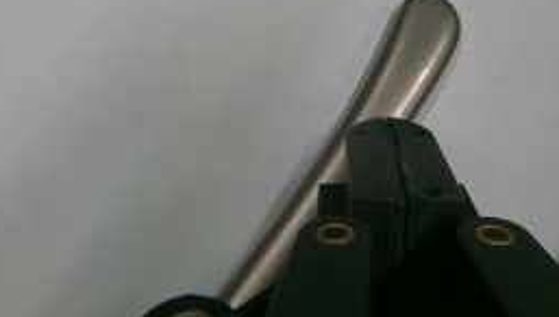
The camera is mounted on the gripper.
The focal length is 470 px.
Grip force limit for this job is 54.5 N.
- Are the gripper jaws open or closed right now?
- closed, jaws together
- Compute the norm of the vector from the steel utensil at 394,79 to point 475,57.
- 1.0 in
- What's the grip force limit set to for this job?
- The grip force limit is 54.5 N.
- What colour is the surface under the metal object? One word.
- white
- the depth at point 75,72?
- 5.0 in
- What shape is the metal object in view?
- long and slim, with a wider rounded end
